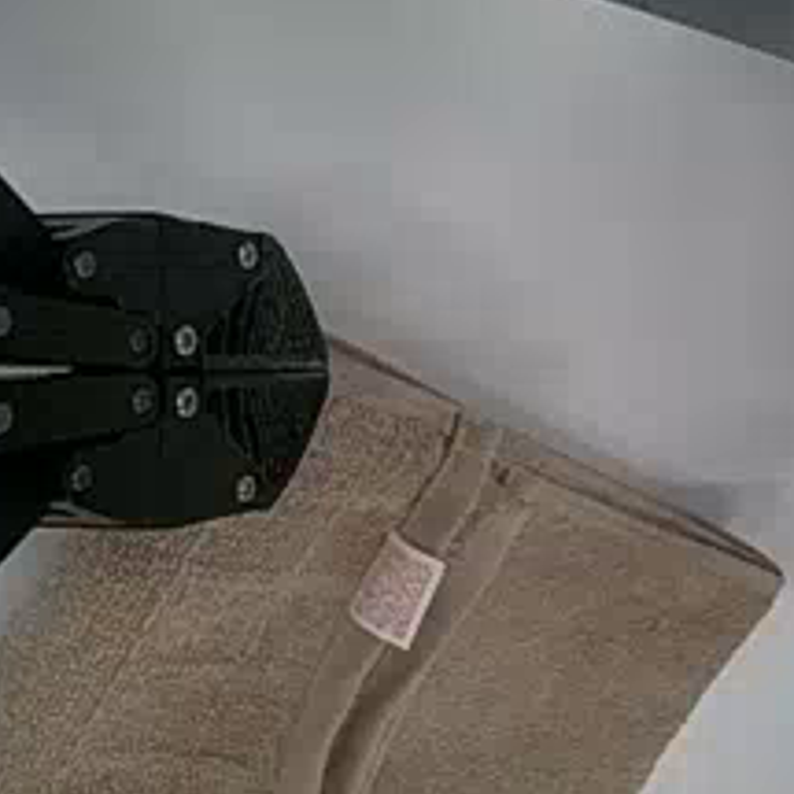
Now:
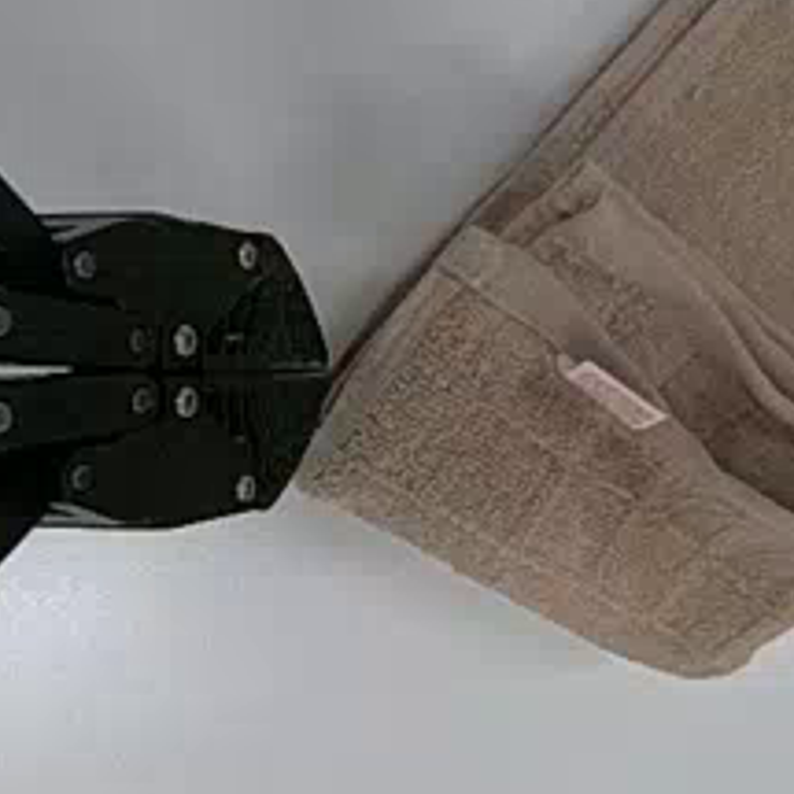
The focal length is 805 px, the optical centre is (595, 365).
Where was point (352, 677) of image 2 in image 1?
out of view
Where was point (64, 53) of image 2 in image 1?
out of view
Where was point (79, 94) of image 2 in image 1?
out of view
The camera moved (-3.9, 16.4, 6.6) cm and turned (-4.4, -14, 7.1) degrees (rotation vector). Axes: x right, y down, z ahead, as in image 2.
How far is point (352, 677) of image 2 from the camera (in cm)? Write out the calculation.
Match in image 1: out of view, so can't triangulate
Depth by eye ≈ 28.7 cm
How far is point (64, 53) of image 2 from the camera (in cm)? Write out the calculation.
Match in image 1: out of view, so can't triangulate
Depth by eye ≈ 19.1 cm
